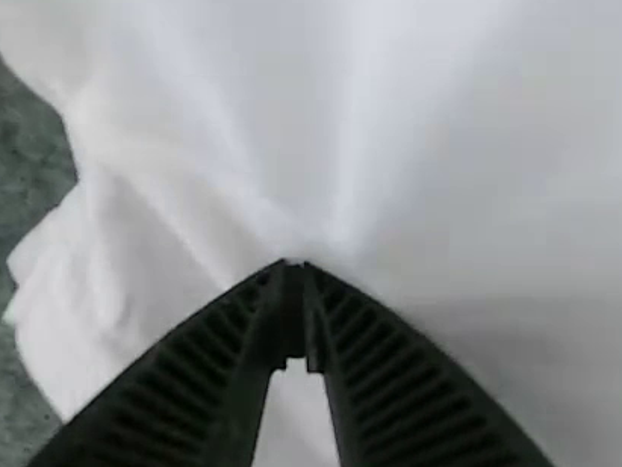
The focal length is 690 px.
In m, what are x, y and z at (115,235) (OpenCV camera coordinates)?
(-0.035, 0.000, 0.125)

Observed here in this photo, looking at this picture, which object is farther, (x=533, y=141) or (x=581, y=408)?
(x=581, y=408)

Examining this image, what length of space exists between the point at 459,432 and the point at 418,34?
0.056m

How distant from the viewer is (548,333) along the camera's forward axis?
0.123 meters

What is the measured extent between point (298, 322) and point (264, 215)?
0.80 inches

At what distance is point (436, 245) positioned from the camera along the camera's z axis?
11.8 centimetres

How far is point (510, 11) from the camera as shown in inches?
3.70

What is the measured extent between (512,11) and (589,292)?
0.168ft

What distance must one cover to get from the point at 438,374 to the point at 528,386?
0.117 feet

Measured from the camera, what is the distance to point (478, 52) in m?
0.098

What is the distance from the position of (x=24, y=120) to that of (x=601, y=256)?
3.88 inches

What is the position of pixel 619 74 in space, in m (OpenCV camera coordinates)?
(0.044, -0.023, 0.097)

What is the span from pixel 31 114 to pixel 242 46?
0.126 ft

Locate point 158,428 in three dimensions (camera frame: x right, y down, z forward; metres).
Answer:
(-0.020, 0.026, 0.092)

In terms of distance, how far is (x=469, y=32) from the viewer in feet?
0.317

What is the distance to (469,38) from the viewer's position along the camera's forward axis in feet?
0.319

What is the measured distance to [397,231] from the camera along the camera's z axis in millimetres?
118

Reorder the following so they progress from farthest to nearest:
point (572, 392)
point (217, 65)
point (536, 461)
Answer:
point (572, 392)
point (217, 65)
point (536, 461)

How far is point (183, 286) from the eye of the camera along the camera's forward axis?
13.1 centimetres

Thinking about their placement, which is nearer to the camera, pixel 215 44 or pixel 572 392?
pixel 215 44

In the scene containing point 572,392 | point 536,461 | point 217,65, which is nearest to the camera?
point 536,461

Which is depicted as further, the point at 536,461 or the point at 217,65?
the point at 217,65

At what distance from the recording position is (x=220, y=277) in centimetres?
12.9
